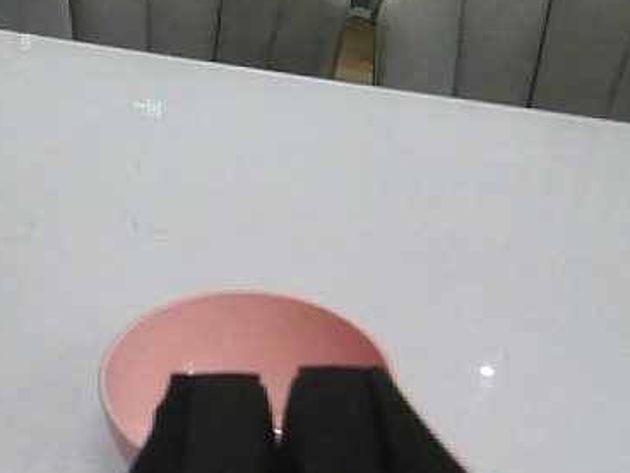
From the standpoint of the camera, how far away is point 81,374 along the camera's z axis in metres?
0.47

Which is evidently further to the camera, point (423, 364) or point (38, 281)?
point (38, 281)

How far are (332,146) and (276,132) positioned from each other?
0.06 metres

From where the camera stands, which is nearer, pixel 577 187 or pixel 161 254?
pixel 161 254

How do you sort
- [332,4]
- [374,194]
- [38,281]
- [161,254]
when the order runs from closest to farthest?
[38,281]
[161,254]
[374,194]
[332,4]

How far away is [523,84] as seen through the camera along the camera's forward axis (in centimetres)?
132.6

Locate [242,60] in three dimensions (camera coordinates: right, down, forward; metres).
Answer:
(-0.125, -0.302, 1.432)

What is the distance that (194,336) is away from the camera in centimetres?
43.5

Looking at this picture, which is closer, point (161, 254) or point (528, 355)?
point (528, 355)

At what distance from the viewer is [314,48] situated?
1310 millimetres

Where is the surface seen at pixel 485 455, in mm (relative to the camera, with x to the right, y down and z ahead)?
(86, 111, 442)

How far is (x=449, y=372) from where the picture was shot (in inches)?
19.66

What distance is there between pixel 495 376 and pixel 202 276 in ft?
0.65

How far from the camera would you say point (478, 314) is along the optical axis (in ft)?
1.83

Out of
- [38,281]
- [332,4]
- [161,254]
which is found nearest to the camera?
[38,281]

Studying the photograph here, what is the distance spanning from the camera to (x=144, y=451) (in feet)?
0.31

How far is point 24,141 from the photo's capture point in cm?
73.2

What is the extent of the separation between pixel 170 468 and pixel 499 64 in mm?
1292

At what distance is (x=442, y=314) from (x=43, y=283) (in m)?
0.26

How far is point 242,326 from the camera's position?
1.466 feet

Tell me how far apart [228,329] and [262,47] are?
3.365 feet

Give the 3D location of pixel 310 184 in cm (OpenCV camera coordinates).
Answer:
(-0.4, -4.4, 70.5)

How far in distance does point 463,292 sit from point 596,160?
0.971 ft
